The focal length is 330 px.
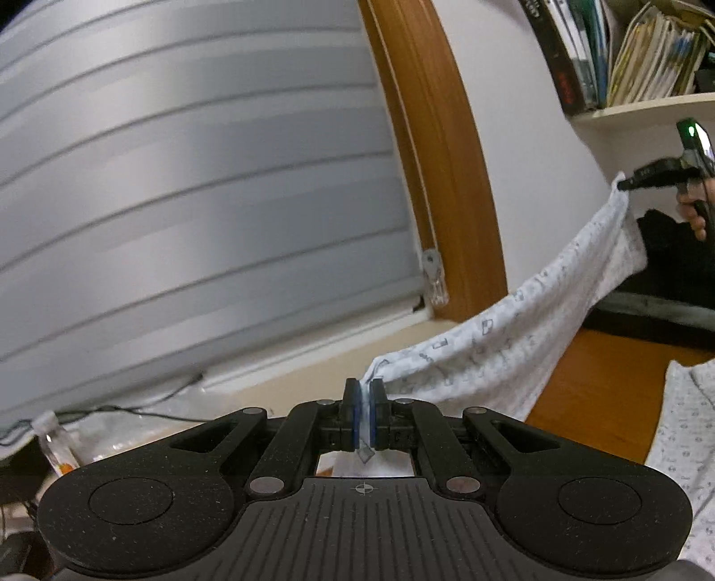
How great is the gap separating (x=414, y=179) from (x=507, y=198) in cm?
16.0

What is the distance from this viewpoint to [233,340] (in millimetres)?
420

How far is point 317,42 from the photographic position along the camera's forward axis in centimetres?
40.1

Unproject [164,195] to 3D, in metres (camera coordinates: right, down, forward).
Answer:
(-0.257, -0.142, 0.357)

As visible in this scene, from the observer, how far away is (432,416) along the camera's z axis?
0.09 m

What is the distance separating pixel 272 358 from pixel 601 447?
0.46 m

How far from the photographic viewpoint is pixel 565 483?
0.178ft

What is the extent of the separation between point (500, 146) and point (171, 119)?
501 millimetres

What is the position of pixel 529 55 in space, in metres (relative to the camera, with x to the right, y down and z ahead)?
(0.352, -0.539, 0.502)

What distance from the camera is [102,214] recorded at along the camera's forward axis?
0.32 metres

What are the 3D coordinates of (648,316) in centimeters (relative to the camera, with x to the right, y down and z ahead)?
(59.3, 2.0, 51.6)

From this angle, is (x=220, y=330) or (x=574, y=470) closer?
(x=574, y=470)

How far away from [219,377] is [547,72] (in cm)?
88.0

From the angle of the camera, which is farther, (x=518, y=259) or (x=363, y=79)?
(x=518, y=259)

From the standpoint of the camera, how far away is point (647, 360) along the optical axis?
0.42 meters

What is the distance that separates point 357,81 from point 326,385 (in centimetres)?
45.6

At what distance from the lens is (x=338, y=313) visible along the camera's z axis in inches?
18.84

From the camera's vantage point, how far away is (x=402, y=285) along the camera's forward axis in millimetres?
516

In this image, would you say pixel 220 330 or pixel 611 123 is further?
pixel 611 123

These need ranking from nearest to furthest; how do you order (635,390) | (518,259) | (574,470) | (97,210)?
1. (574,470)
2. (97,210)
3. (635,390)
4. (518,259)

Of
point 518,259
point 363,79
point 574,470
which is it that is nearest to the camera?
point 574,470

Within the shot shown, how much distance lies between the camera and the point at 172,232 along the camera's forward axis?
0.37 m

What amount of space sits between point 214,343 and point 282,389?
0.359ft
